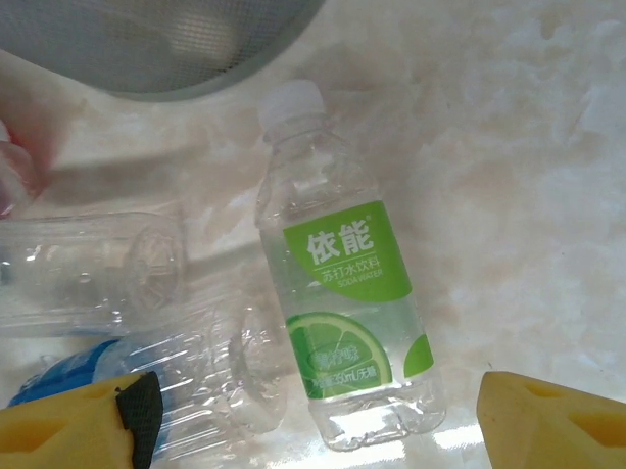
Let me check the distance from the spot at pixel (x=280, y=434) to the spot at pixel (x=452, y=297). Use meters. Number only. 0.120
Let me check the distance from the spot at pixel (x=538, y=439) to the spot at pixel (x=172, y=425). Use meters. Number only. 0.213
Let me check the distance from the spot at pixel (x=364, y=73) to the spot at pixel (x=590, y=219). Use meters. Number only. 0.140
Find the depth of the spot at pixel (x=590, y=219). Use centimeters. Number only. 20.0
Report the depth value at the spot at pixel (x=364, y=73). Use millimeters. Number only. 219
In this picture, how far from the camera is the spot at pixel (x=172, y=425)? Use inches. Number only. 9.0
